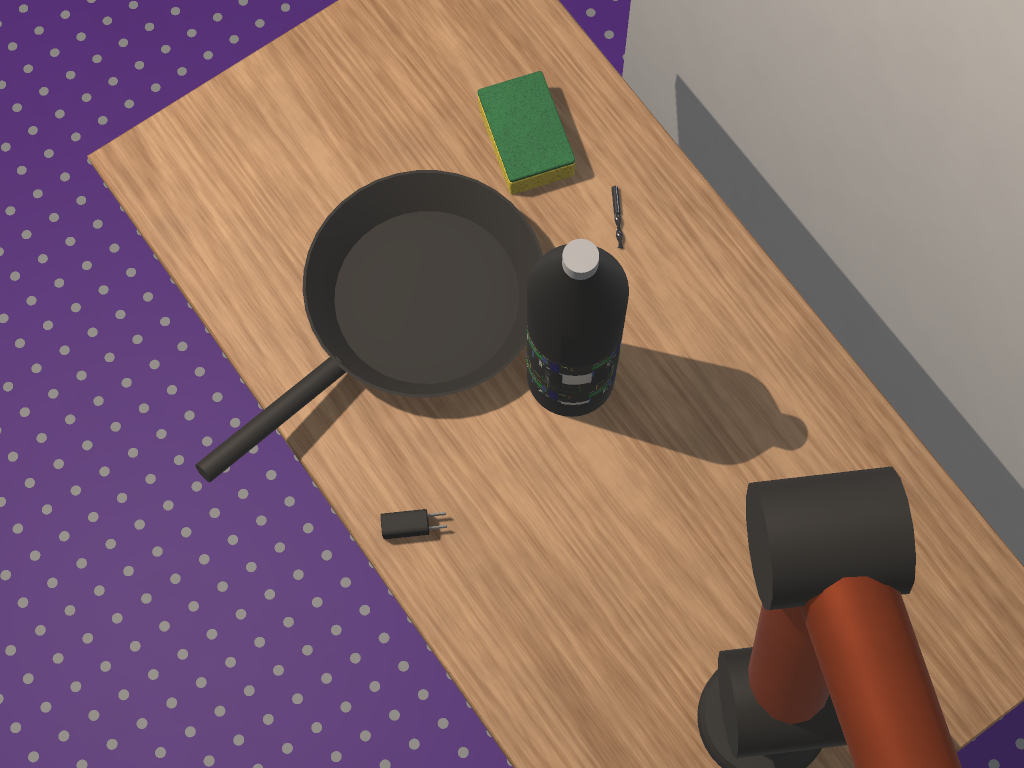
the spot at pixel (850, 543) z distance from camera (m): 1.12
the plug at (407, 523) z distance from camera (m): 1.60
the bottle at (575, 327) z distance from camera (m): 1.42
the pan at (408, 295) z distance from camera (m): 1.69
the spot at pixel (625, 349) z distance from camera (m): 1.67
